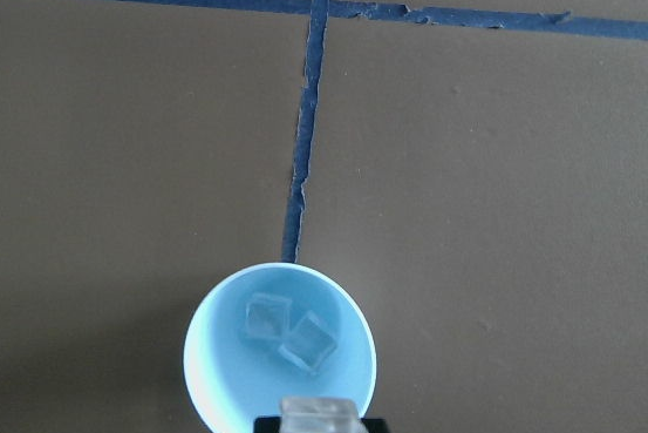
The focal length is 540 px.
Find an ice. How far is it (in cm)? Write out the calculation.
Location: (268, 311)
Opposite edges: (265, 340), (270, 294)
Apparent size = √((270 - 265)² + (340 - 294)²) = 46 px
True size ≈ 2.4 cm
Distance from the camera = focal length × true size / apparent size = 540 × 2.4 / 46 = 28.2 cm
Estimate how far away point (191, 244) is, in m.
0.309
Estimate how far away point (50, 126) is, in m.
0.326
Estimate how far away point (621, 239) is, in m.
0.280
